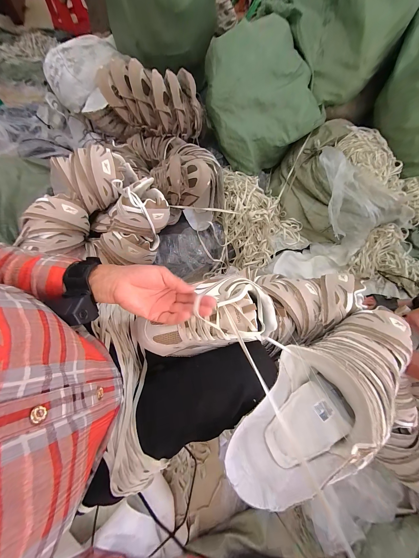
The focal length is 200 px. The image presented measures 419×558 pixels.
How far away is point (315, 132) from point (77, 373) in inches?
48.36

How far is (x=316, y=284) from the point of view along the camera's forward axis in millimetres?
491

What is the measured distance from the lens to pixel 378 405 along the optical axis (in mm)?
301

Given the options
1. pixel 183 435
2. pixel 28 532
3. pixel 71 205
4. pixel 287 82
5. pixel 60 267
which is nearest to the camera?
pixel 28 532

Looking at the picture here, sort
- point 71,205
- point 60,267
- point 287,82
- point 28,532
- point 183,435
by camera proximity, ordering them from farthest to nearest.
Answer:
point 287,82
point 71,205
point 183,435
point 60,267
point 28,532

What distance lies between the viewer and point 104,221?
610mm

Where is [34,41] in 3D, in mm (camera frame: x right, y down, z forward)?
(-1182, -1605, 1324)

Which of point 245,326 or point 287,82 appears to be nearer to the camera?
point 245,326

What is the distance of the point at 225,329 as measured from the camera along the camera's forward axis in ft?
1.04

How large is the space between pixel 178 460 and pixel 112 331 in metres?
0.55

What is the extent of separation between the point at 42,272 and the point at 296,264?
32.30 inches

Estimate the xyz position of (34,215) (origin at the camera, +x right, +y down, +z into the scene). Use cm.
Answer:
(-45.1, -16.4, 50.6)

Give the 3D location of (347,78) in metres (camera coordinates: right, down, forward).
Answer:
(0.570, -0.830, 0.811)

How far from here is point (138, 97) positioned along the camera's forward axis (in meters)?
0.66

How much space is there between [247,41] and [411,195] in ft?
3.06

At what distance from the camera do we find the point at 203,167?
60.0cm

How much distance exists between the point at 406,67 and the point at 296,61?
0.45 meters

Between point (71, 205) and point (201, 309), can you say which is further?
point (71, 205)

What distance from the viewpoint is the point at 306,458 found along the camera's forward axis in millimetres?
283

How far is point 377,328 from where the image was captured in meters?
0.41

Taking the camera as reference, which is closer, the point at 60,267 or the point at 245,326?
the point at 60,267

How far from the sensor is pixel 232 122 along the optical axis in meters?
0.79

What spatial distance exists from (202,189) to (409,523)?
3.541ft
